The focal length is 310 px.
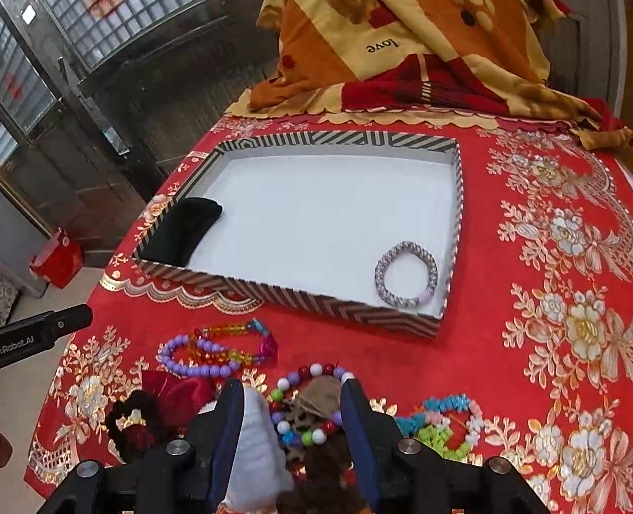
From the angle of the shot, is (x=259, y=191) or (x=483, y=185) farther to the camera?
(x=259, y=191)

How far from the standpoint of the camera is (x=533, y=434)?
0.151m

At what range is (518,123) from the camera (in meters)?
0.377

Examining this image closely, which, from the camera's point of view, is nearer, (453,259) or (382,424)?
(382,424)

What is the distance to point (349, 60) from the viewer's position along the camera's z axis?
48.8 cm

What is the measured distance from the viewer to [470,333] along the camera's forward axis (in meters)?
0.212

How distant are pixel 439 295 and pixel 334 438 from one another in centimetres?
13.4

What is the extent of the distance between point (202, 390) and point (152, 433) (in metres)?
0.057

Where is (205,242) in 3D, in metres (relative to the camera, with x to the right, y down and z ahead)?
(-0.127, -0.019, 0.343)

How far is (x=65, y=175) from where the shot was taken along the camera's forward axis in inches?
49.37

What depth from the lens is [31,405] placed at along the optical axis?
1202 millimetres

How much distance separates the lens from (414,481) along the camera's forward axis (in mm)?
58

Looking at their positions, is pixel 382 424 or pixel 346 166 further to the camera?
pixel 346 166

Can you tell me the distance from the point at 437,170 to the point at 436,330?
20.8cm

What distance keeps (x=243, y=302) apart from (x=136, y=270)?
0.184 metres

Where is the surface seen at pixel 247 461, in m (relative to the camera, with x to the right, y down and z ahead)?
(-0.040, 0.123, 0.154)

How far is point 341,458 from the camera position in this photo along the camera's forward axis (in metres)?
0.160
